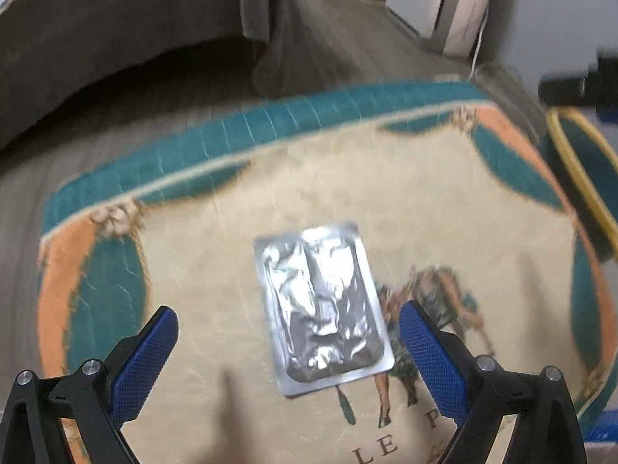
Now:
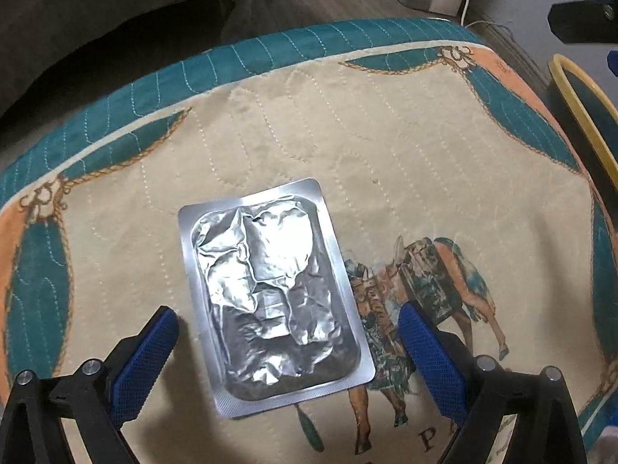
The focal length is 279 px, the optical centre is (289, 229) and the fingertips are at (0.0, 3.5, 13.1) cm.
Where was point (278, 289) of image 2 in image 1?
[330, 300]
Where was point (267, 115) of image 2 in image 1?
[316, 168]
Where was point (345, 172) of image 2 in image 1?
[374, 216]
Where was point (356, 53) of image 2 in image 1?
[384, 118]
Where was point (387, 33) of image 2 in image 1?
[408, 98]
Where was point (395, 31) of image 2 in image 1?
[414, 96]
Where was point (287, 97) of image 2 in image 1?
[332, 155]
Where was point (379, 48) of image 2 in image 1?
[402, 113]
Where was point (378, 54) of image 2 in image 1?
[401, 119]
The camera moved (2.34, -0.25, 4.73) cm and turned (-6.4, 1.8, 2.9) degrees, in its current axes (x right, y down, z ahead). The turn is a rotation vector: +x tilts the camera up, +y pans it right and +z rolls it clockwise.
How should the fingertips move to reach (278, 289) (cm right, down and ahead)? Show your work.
In image 1: (330, 300)
Lens distortion: small
With the camera's turn undone = (330, 300) rotated by (6.4, -1.8, -2.9) degrees = (323, 266)
Shift in x = 323 - 278 = 45 px
Pixels from centre = 323 - 289 = 34 px
Depth = (focal length · move right - pixels from centre · move ahead) / shift = (279 · 2.34 - 34 · 4.73) / 45 = (652.86 - 160.82) / 45 = 492.04 / 45 = 10.9 cm
Right of the camera = (x - centre x) · depth / focal length = (278 - 289) · 10.9 / 279 = -0.4 cm
Down from the camera = (y - centre y) · depth / focal length = (289 - 229) · 10.9 / 279 = 2.3 cm
Offset = (right, down, depth) - fingertips = (-0.4, 2.3, 10.9) - (0.0, 3.5, 13.1) = (-0.4, -1.2, -2.2) cm
Between the fingers? maybe
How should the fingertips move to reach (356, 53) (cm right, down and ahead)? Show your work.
In image 1: (384, 118)
Lens distortion: too large to triangulate
Depth by eye ≈ 16.0 cm
Right of the camera ≈ 4.6 cm
Down from the camera ≈ -12.1 cm
Offset = (right, down, depth) - fingertips = (4.6, -12.1, 16.0) - (0.0, 3.5, 13.1) = (4.6, -15.6, 2.9) cm
Between the fingers? no
